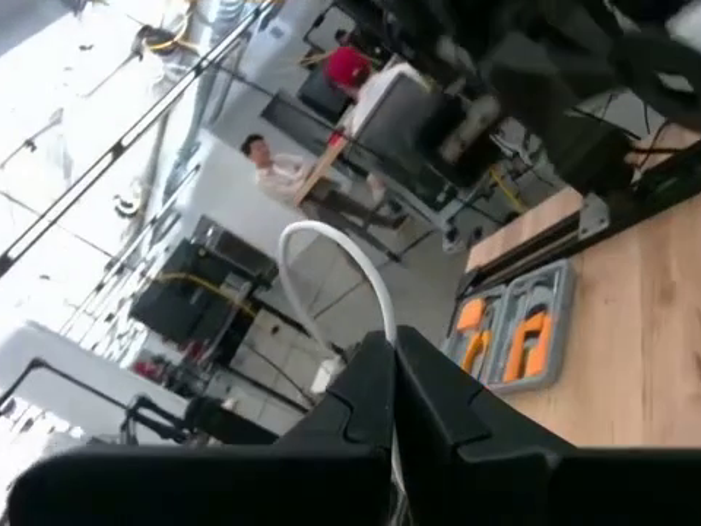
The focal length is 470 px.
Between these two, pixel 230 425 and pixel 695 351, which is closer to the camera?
pixel 695 351

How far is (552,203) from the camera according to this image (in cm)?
86.9

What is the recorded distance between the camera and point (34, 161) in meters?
3.559

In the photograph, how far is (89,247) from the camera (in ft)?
12.079

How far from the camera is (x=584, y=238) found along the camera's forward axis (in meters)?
0.715

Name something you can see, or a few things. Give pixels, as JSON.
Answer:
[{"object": "thin white cord", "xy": [368, 268]}]

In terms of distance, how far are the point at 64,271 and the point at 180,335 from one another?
1423 millimetres

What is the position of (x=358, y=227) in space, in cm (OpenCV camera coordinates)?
(6.7, -30.6, 406.2)

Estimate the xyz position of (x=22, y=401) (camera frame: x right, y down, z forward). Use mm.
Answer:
(-2052, 863, 2929)

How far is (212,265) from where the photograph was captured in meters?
2.937

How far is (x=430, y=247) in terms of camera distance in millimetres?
3502

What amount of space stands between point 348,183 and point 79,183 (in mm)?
2107

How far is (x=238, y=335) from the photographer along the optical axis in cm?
301.5

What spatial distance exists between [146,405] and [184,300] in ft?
2.162

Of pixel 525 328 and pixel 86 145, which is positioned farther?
pixel 86 145

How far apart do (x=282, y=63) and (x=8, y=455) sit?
12.470 feet

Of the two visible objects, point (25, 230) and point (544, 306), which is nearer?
point (544, 306)

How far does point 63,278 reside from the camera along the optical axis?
3553 millimetres
